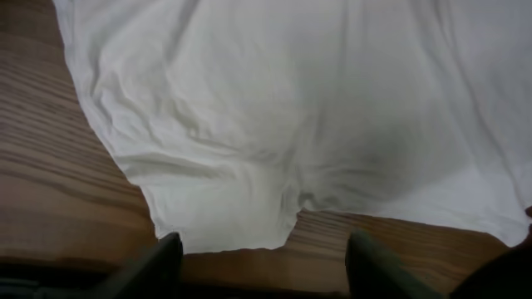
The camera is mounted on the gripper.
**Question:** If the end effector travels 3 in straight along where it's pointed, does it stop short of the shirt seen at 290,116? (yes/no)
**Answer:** Yes.

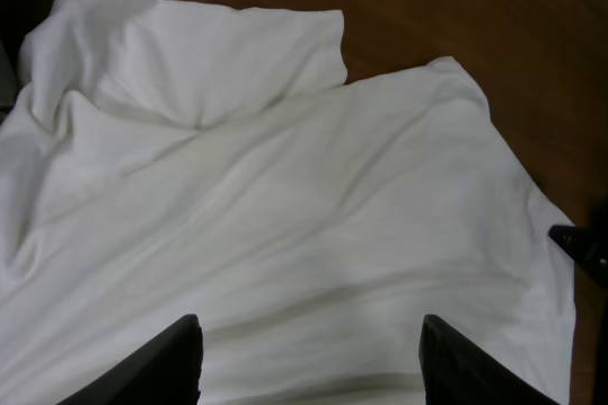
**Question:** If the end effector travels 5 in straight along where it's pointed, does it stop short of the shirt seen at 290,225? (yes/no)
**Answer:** Yes.

